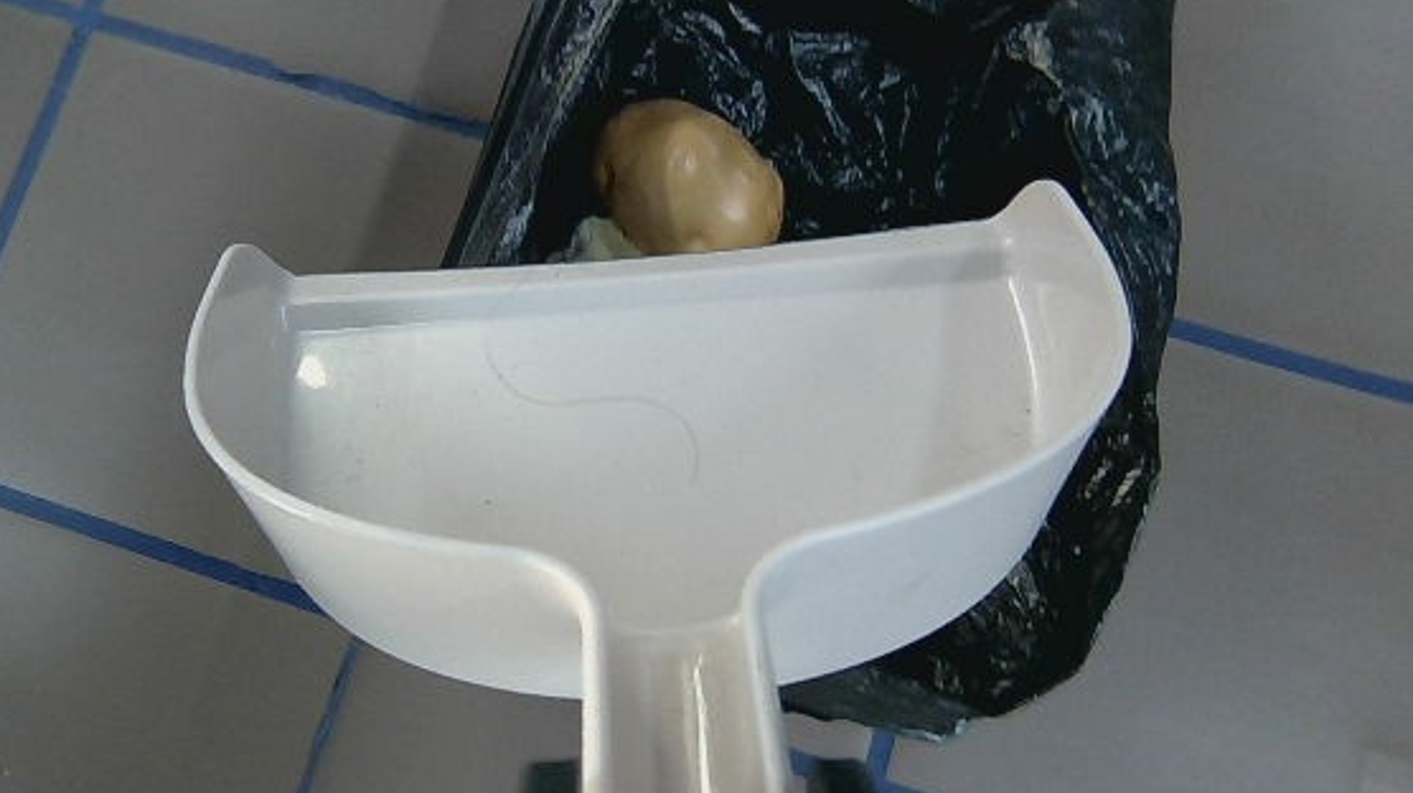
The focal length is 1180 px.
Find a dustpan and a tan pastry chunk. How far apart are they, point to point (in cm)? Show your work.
Dustpan: pixel (524, 471), depth ≈ 28.1 cm
Tan pastry chunk: pixel (687, 186), depth ≈ 48.1 cm
Gap across the image ≈ 11.8 cm
Depth gap = 48.1 - 28.1 = 20.0 cm
Straight-line distance = √(gap across the image² + depth gap²) = √(11.8² + 20.0²) = 23.2 cm
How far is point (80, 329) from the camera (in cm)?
60.5
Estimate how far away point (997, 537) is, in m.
0.231
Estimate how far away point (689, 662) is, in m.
0.184
